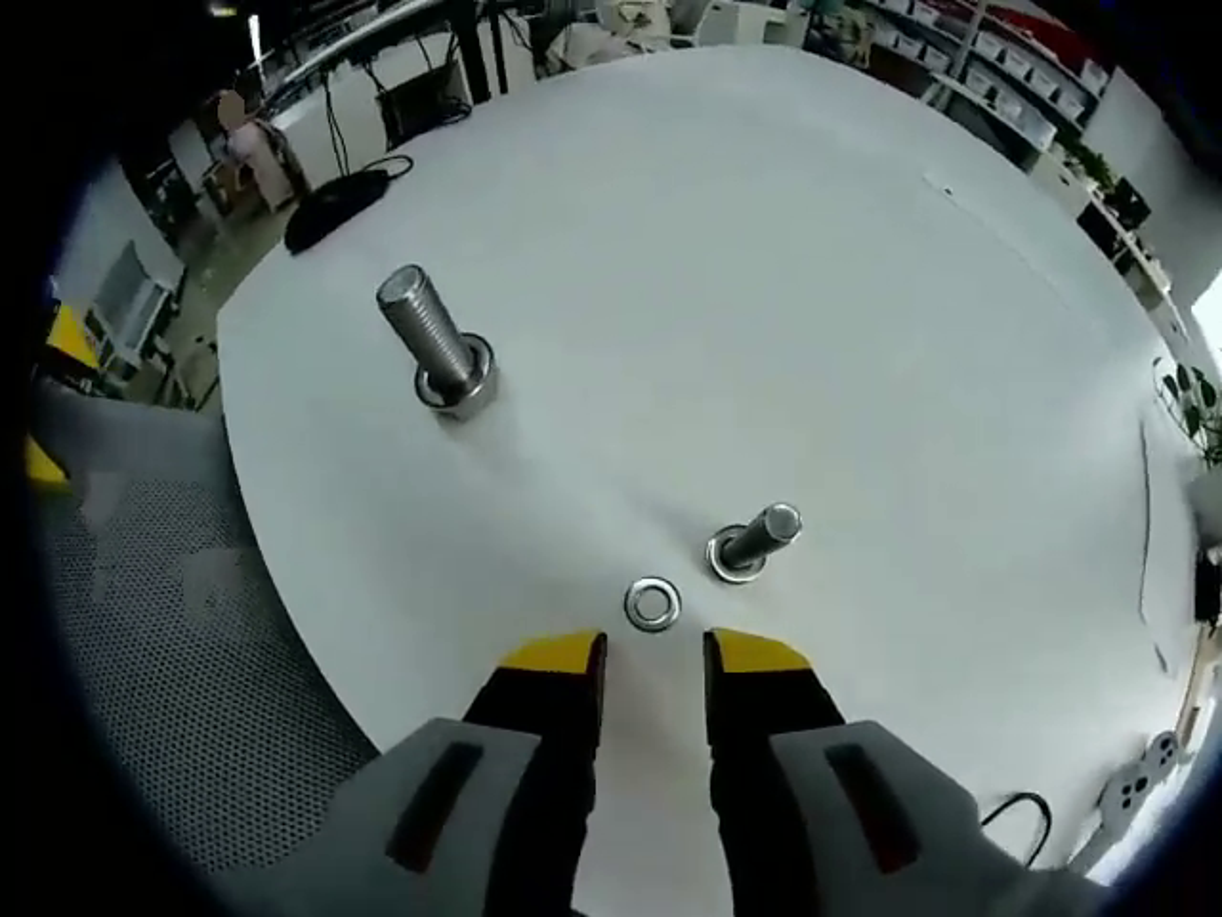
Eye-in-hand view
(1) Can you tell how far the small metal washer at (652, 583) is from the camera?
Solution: 0.136m
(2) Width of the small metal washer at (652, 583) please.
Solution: 0.019m
